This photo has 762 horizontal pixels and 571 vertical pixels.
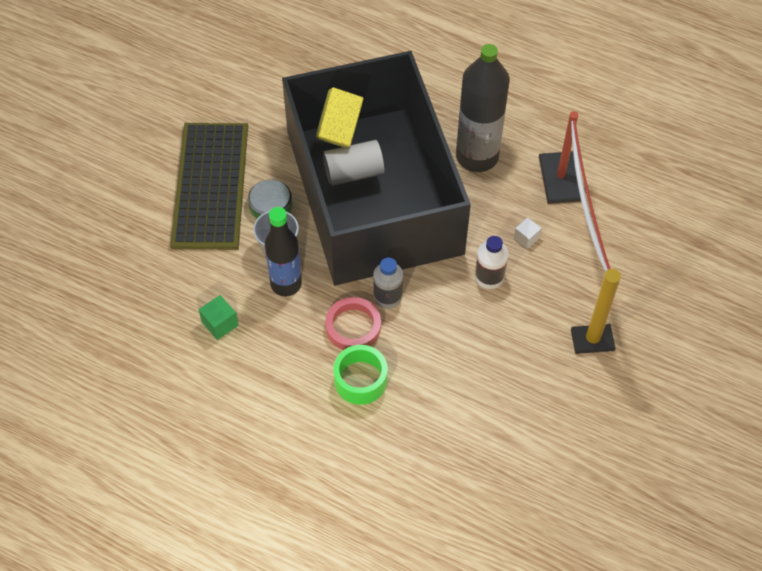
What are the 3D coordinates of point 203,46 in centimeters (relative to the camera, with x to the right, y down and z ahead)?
(-38.0, -51.2, 262.7)

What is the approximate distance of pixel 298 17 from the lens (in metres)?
2.670

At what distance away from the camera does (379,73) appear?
241.9 centimetres

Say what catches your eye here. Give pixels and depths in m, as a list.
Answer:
- sponge (338,117): 2.328 m

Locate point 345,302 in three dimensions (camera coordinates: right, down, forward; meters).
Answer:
(-0.065, 0.032, 2.272)

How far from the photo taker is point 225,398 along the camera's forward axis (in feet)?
7.207

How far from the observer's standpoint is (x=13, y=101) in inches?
100.29

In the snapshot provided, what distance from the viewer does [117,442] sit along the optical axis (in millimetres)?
2153

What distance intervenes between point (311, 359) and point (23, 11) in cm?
107.6

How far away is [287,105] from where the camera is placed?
2.376 metres

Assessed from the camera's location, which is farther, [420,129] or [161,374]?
[420,129]

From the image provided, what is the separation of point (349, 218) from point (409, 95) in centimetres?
29.1

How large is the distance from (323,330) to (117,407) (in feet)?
1.300

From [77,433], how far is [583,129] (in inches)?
45.94

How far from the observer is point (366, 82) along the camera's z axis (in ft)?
7.975

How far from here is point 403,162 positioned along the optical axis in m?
2.465

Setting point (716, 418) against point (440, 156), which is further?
point (440, 156)

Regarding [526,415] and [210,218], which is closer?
[526,415]
